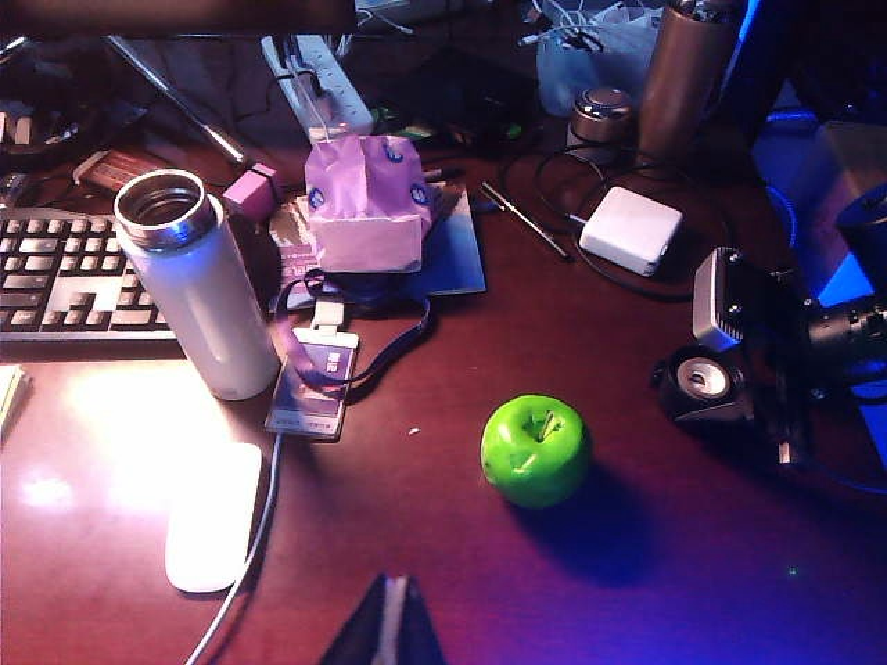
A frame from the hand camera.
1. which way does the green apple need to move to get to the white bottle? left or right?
left
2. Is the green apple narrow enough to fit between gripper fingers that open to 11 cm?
yes
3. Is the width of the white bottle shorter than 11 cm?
yes
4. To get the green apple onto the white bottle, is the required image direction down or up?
up
